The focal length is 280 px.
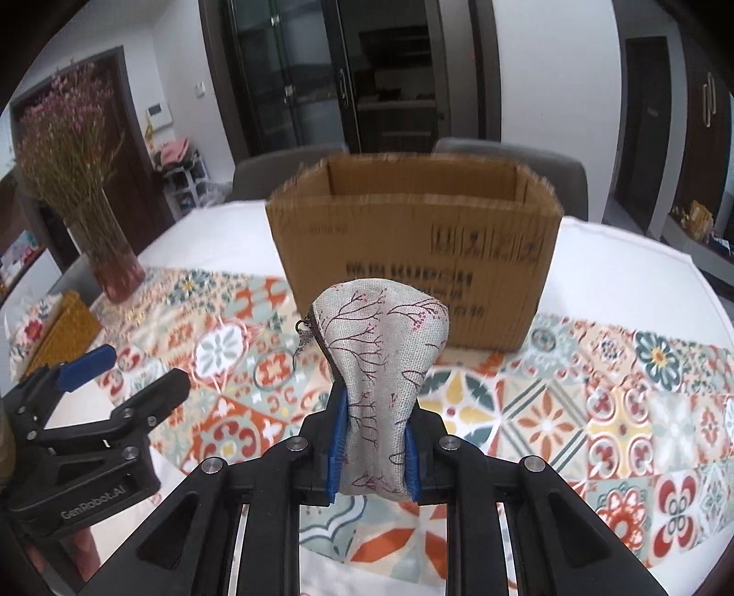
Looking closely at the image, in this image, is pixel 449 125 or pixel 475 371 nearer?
pixel 475 371

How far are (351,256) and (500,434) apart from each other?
19.3 centimetres

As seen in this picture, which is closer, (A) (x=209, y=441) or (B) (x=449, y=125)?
(A) (x=209, y=441)

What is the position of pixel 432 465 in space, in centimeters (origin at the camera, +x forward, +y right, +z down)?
(7.1, 1.7, 4.2)

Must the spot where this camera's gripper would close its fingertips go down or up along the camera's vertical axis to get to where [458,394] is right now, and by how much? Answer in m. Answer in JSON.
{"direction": "down", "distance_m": 0.034}

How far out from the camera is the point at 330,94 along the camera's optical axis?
1.144 m

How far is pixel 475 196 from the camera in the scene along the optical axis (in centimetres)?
28.9

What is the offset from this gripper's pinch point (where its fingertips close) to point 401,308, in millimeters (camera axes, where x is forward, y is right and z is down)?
(-13, 11, -40)

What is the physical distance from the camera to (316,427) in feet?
0.285

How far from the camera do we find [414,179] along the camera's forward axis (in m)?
0.295

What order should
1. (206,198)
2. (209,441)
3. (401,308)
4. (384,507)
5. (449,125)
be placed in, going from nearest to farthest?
1. (401,308)
2. (384,507)
3. (209,441)
4. (449,125)
5. (206,198)

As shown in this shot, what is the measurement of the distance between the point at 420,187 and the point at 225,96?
5.746ft

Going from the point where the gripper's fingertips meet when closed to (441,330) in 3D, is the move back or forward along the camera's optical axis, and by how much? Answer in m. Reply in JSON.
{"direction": "back", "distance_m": 0.020}

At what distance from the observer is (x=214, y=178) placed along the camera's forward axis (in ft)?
5.267

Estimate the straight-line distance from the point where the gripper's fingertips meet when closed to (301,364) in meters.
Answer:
0.172

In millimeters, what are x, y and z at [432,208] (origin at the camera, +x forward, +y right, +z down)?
(174, 40, -71)

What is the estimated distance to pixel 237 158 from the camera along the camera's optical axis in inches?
58.07

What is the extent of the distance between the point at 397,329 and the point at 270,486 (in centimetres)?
7.4

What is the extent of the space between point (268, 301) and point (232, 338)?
0.072 meters

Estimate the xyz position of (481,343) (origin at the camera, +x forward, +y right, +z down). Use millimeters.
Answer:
(255, 105, 27)

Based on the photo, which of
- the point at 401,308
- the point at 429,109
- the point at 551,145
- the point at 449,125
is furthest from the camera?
the point at 429,109

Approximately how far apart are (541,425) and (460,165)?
0.274m

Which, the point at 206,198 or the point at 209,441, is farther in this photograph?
the point at 206,198

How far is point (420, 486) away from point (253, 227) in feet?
1.976

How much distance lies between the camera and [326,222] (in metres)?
0.204

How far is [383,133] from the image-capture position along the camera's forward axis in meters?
2.800

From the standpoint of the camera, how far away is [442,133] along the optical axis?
49.90 inches
